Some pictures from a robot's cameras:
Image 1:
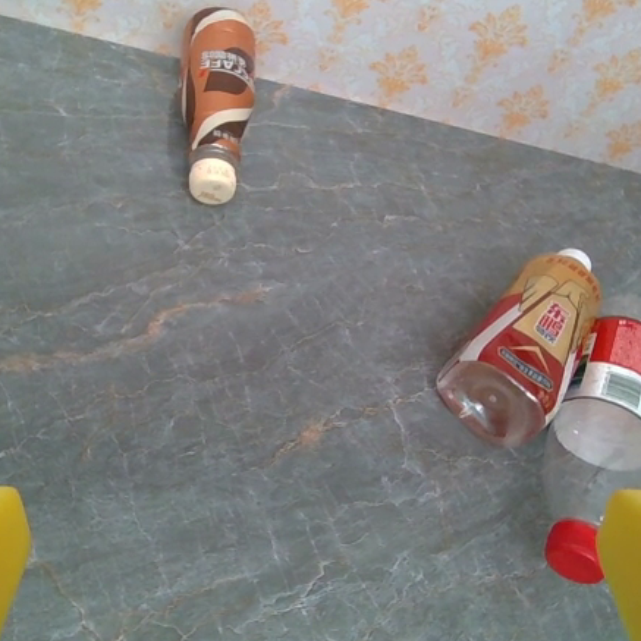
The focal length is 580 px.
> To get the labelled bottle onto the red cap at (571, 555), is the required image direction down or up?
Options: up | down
down
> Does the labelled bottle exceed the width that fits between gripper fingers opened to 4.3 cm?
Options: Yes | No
Yes
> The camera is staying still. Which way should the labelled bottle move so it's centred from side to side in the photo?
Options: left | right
left
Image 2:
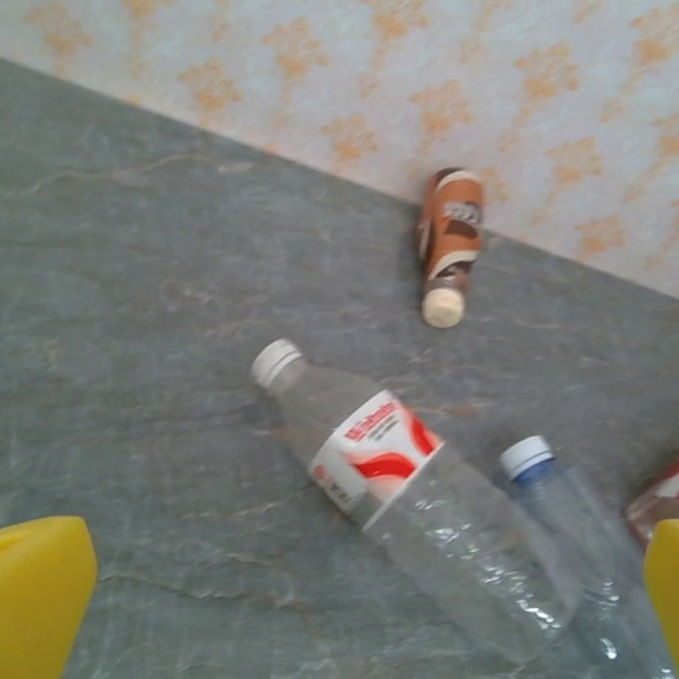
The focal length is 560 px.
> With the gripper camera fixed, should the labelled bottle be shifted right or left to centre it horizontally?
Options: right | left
left
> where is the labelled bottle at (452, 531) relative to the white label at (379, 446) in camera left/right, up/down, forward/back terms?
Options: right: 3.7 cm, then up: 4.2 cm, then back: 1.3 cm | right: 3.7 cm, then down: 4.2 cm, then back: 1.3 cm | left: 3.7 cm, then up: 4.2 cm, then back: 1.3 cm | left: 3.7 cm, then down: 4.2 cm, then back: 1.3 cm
right: 3.7 cm, then down: 4.2 cm, then back: 1.3 cm
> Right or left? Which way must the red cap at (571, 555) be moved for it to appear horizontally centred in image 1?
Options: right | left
left
